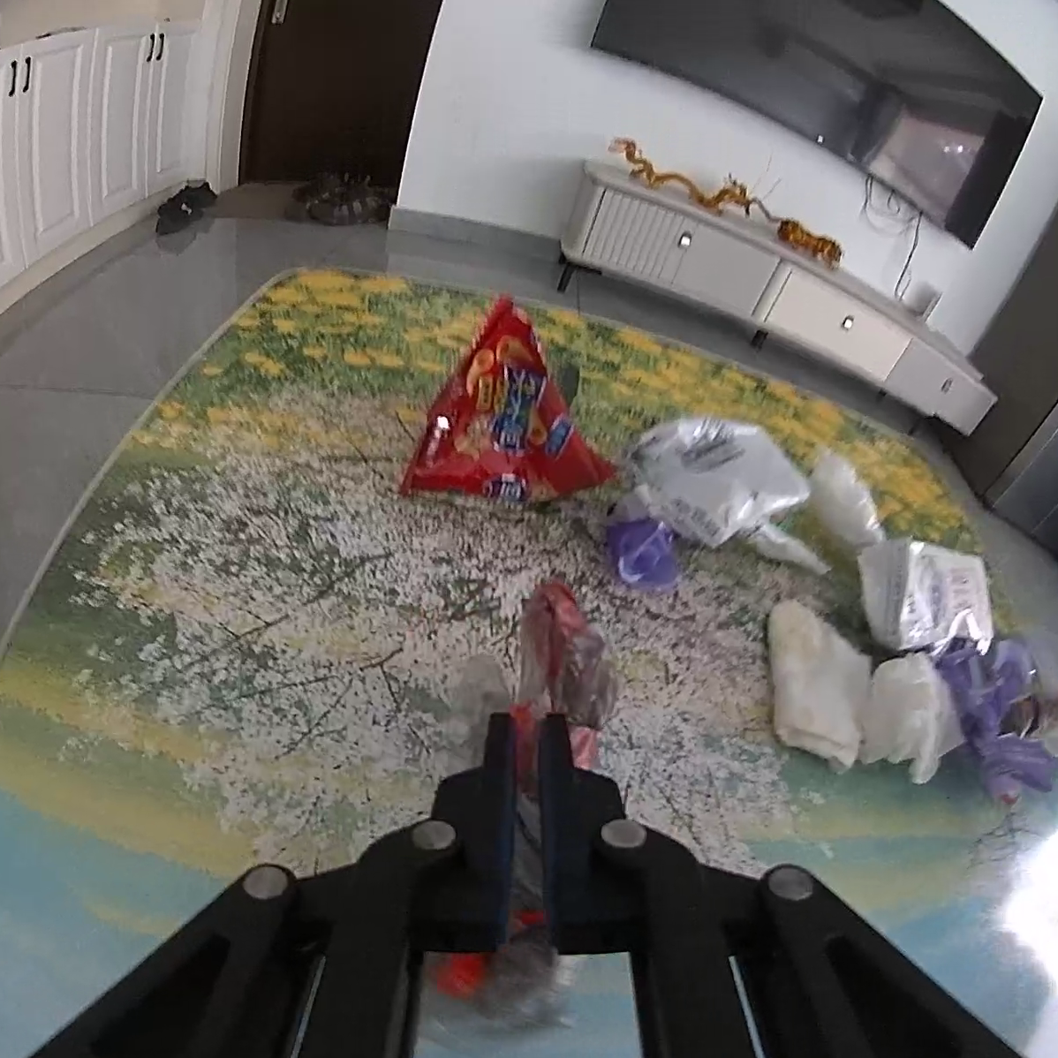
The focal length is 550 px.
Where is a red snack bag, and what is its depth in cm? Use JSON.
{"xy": [510, 415], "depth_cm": 21.5}
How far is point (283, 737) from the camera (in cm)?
14.9
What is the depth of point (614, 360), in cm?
33.9
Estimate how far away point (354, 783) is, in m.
0.147
